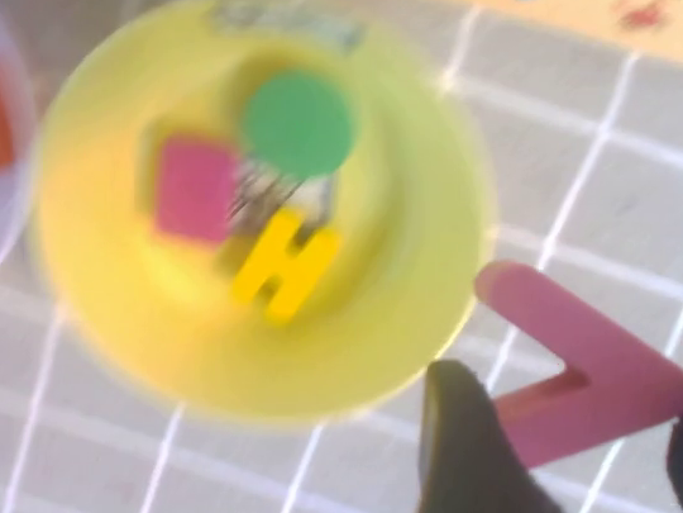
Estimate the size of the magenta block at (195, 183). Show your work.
Physical size ≈ 3.1 cm
Opposite edges: (187, 237), (202, 138)
Size in pixels = √((202 - 187)² + (237 - 138)²) = 100 px
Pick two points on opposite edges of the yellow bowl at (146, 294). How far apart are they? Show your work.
Physical size ≈ 11.4 cm
Opposite edges: (203, 408), (317, 7)
Size in pixels = √((317 - 203)² + (408 - 7)²) = 417 px
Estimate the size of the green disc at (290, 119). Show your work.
Physical size ≈ 3.3 cm
Opposite edges: (253, 95), (347, 155)
Size in pixels = √((347 - 253)² + (155 - 95)²) = 112 px
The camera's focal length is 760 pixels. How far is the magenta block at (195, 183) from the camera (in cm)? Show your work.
Distance = focal length × physical size / size in pixels = 760 × 3.1 / 100 = 23.6 cm
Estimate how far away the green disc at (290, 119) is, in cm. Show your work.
Distance = focal length × physical size / size in pixels = 760 × 3.3 / 112 = 22.4 cm
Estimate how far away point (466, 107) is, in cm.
23.5
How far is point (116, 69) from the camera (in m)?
0.205
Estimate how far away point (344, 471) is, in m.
0.273
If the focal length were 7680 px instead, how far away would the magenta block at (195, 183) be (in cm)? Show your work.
Distance = focal length × physical size / size in pixels = 7680 × 3.1 / 100 = 238.1 cm
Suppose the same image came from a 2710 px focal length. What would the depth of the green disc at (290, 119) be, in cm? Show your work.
Distance = focal length × physical size / size in pixels = 2710 × 3.3 / 112 = 79.8 cm
